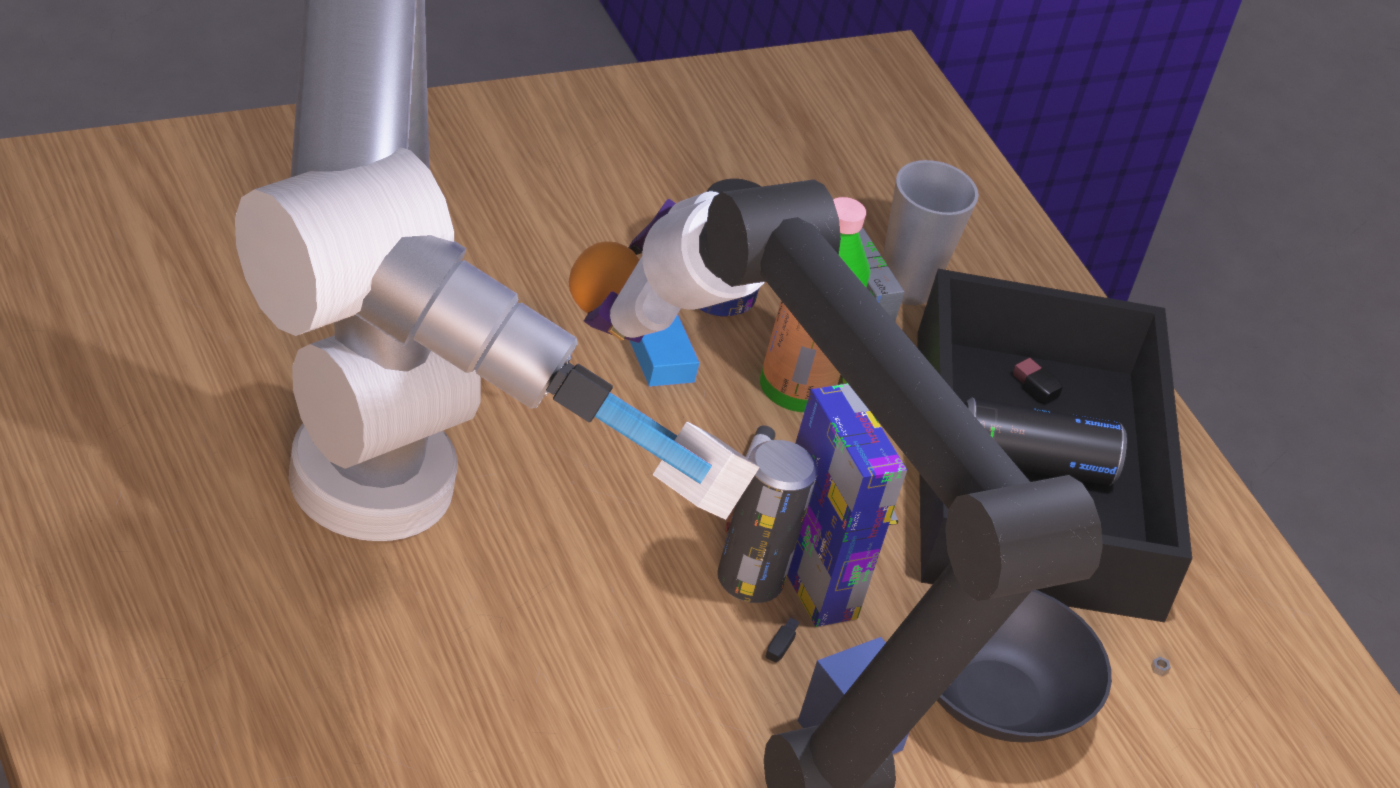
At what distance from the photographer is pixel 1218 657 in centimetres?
235.6

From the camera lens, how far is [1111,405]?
2.55 metres

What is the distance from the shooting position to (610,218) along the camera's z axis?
2610mm

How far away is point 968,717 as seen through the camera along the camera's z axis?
219.6 centimetres

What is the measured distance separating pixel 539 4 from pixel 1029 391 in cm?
149.1

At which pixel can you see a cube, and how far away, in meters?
(718, 478), 1.914 meters

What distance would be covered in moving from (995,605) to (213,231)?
954 mm

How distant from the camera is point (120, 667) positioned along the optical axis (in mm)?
2140

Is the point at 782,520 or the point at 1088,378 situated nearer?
the point at 782,520

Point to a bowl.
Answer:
(1033, 676)

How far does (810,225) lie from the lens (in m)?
2.00

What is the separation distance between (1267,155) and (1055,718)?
5.919 ft

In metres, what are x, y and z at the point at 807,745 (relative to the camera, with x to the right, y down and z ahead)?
(0.074, 0.242, 2.038)

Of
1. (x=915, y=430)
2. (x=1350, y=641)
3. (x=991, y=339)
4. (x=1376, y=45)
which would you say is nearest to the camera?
(x=915, y=430)

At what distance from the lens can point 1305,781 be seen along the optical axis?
2276 mm

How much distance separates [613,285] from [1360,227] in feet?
5.99

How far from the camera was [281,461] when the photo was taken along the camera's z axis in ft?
7.61

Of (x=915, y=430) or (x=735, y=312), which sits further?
(x=735, y=312)

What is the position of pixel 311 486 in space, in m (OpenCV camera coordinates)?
(-0.296, 0.071, 2.261)
